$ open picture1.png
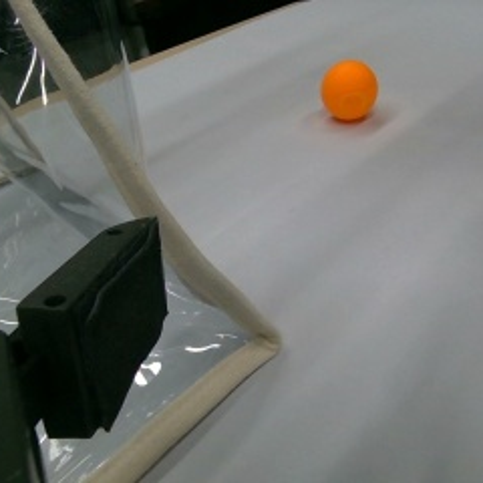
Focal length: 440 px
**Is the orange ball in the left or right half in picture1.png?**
right

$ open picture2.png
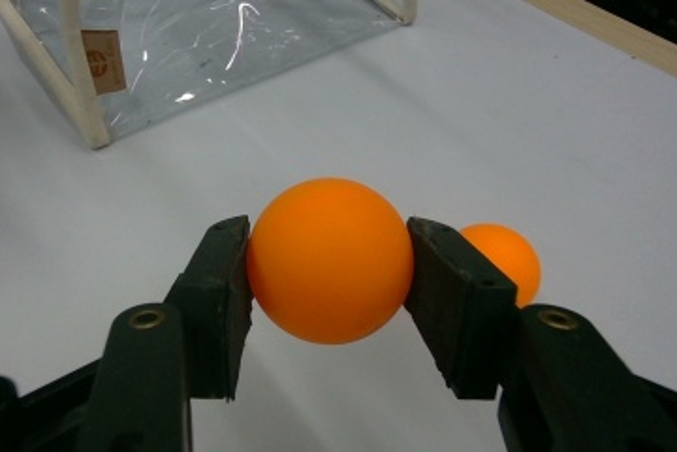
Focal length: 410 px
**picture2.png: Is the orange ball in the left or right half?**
right

